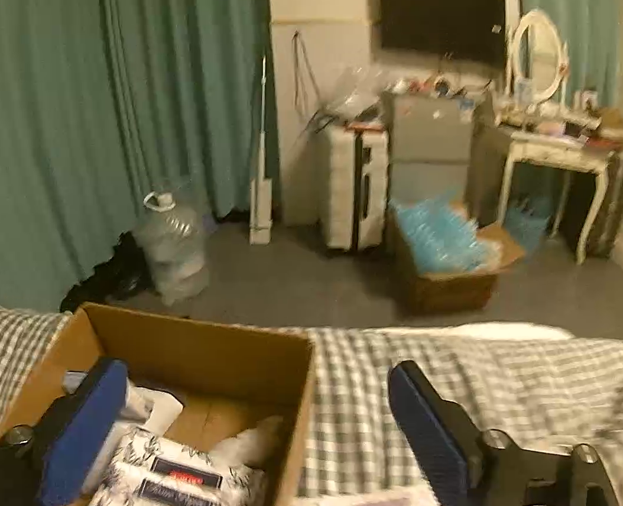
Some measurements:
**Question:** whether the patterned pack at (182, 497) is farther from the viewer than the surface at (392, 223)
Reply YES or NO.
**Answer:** NO.

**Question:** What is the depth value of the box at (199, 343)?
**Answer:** About 0.29 m.

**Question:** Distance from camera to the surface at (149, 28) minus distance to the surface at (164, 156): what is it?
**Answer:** About -0.37 m.

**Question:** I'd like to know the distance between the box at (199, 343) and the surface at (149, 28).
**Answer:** About 1.92 m.

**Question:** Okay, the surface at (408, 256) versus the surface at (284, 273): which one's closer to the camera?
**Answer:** The surface at (408, 256).

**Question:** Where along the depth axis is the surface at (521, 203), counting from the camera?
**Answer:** About 1.72 m.

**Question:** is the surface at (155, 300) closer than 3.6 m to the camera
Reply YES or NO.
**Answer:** YES.

